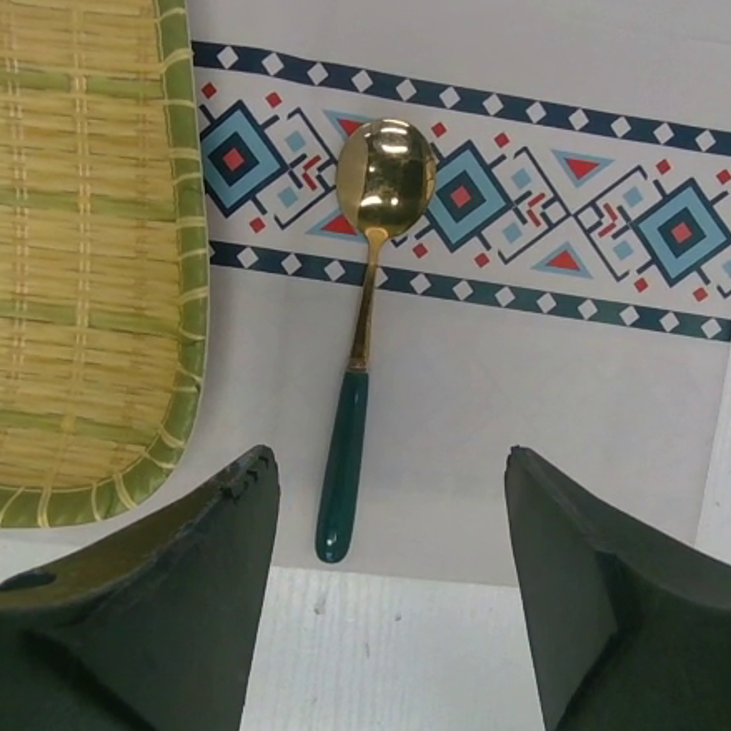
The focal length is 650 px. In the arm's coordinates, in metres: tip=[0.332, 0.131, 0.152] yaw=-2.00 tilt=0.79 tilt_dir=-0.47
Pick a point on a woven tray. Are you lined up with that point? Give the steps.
Woven tray: pixel (35, 242)
Going straight down, the gripper lands at: (382, 395)
Offset right in the image ≈ -0.141 m
Offset up in the image ≈ 0.063 m
Image right, in the arm's axes = (cos(yaw), sin(yaw)) = (cos(-2.00), sin(-2.00)) = (-0.416, -0.909)
Image up, in the arm's axes = (-sin(yaw), cos(yaw)) = (0.909, -0.416)
Move = offset right × image right + offset up × image up = -0.141 × (-0.416, -0.909) + 0.063 × (0.909, -0.416) = (0.116, 0.102) m
New position = tip + move = (0.332, 0.131) + (0.116, 0.102) = (0.448, 0.233) m
Length of the move = √(0.116² + 0.102²) = 0.154 m
Lined up (within 0.02 m)? 0.154 ≥ 0.02, so no
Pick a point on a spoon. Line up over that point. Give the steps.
Spoon: pixel (387, 164)
Going straight down, the gripper lands at: (382, 395)
Offset right in the image ≈ 0.001 m
Offset up in the image ≈ 0.092 m
Image right, in the arm's axes = (cos(yaw), sin(yaw)) = (cos(-2.00), sin(-2.00)) = (-0.416, -0.909)
Image up, in the arm's axes = (-sin(yaw), cos(yaw)) = (0.909, -0.416)
Move = offset right × image right + offset up × image up = 0.001 × (-0.416, -0.909) + 0.092 × (0.909, -0.416) = (0.083, -0.039) m
New position = tip + move = (0.332, 0.131) + (0.083, -0.039) = (0.415, 0.092) m
Length of the move = √(0.083² + (-0.039)²) = 0.092 m
Lined up before moving (within 0.02 m)? 0.092 ≥ 0.02, so no
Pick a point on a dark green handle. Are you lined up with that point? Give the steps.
Dark green handle: pixel (350, 422)
Going straight down, the gripper lands at: (382, 395)
Offset right in the image ≈ -0.014 m
Offset up in the image ≈ -0.011 m
Image right, in the arm's axes = (cos(yaw), sin(yaw)) = (cos(-2.00), sin(-2.00)) = (-0.416, -0.909)
Image up, in the arm's axes = (-sin(yaw), cos(yaw)) = (0.909, -0.416)
Move = offset right × image right + offset up × image up = -0.014 × (-0.416, -0.909) + (-0.011) × (0.909, -0.416) = (-0.004, 0.017) m
New position = tip + move = (0.332, 0.131) + (-0.004, 0.017) = (0.328, 0.148) m
Length of the move = √((-0.004)² + 0.017²) = 0.017 m
Lined up (within 0.02 m)? 0.017 < 0.02, so yes
